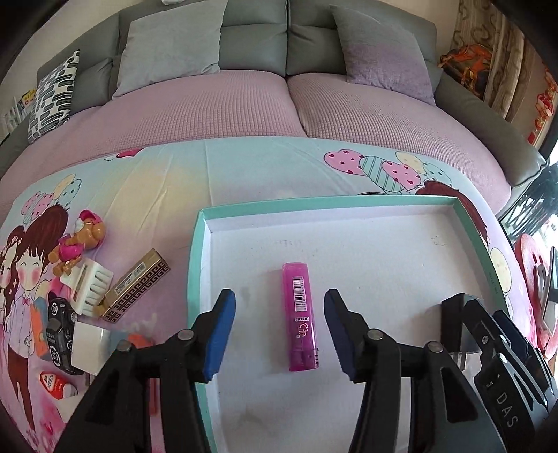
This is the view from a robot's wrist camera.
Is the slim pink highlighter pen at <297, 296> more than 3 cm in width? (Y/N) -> N
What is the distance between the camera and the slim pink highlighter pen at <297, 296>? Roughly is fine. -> 15 cm
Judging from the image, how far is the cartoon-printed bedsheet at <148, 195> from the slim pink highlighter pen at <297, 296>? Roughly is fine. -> 20 cm
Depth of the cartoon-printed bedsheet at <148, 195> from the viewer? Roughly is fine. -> 21 cm
